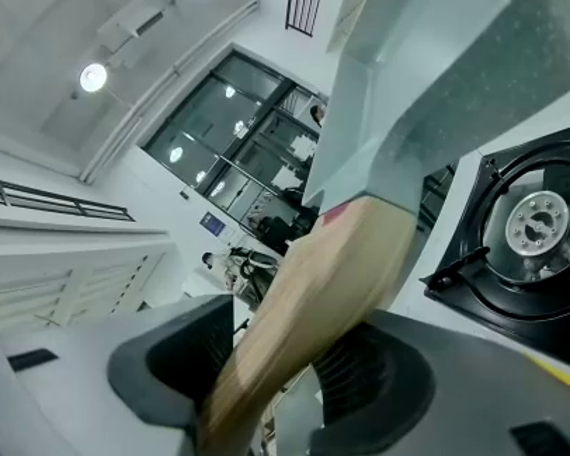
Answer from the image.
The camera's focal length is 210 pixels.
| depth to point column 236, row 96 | 4.50 metres |
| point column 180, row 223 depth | 4.03 metres |
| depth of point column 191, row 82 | 4.09 metres |
